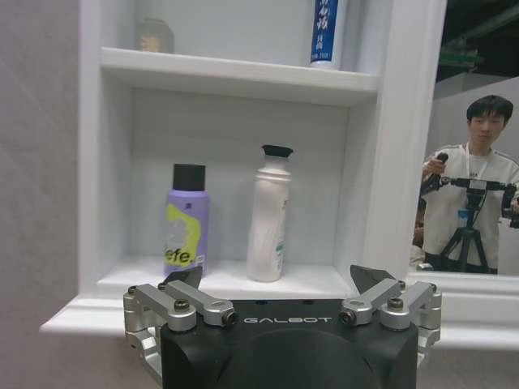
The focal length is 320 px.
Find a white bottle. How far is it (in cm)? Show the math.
Location: (269, 215)
Endpoints: (262, 282), (275, 146)
Size in the image = √((275 − 262)² + (282 − 146)²) = 137 px
Physical size ≈ 14.6 cm
Distance from the camera = focal length × physical size / size in the image = 320 × 14.6 / 137 = 34.1 cm
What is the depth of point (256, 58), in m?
0.382
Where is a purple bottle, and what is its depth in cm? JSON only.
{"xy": [187, 219], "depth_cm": 32.7}
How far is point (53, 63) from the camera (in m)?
0.383
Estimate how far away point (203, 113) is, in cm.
39.2
